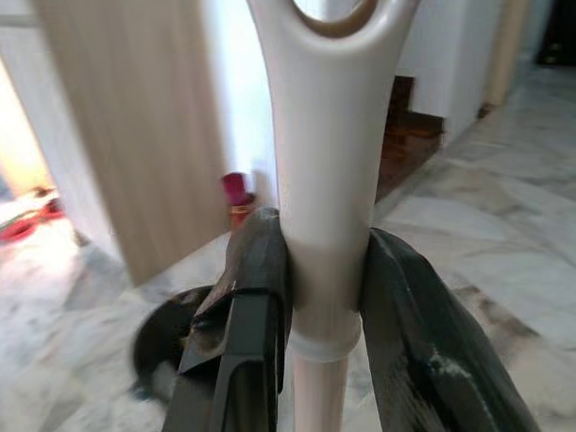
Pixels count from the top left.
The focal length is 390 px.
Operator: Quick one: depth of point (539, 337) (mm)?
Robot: 1009
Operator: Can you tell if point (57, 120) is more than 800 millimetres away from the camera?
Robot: Yes.
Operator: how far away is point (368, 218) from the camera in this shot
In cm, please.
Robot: 8.3
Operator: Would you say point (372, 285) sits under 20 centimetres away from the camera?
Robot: Yes.
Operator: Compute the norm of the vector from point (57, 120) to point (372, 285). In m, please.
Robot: 1.166
